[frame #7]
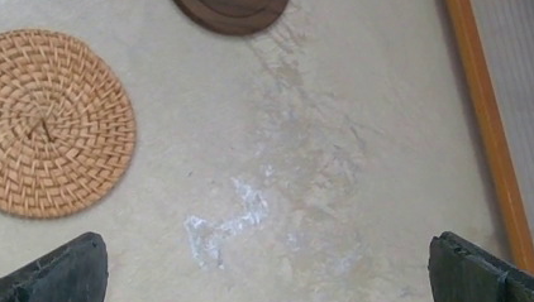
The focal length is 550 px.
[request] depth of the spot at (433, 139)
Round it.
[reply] 0.42 m
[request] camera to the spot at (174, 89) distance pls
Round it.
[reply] 0.33 m
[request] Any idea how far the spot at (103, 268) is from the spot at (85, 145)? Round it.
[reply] 0.16 m
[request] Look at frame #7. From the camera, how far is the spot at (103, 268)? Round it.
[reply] 0.15 m
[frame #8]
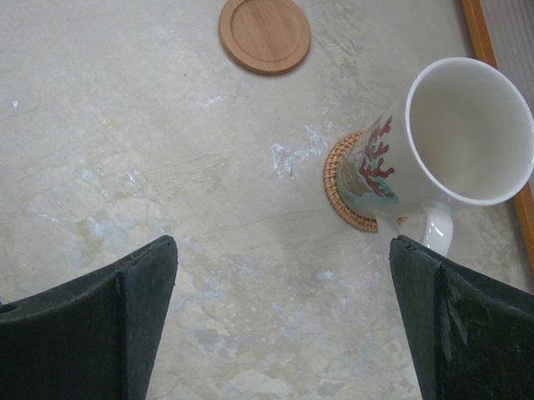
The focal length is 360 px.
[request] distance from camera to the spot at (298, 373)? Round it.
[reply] 0.30 m
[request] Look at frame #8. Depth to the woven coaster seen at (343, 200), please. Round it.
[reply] 0.33 m
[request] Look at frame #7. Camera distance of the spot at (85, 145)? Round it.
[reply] 0.30 m
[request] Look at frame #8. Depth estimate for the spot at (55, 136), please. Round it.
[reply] 0.31 m
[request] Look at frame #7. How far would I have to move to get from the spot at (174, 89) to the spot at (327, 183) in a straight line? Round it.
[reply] 0.12 m
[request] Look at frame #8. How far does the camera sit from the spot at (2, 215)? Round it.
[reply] 0.29 m
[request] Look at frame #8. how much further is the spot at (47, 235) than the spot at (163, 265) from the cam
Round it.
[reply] 0.16 m
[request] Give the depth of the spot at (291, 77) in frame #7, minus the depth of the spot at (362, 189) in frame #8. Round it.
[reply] 0.09 m
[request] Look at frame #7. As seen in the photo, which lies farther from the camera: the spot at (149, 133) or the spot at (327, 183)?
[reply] the spot at (327, 183)
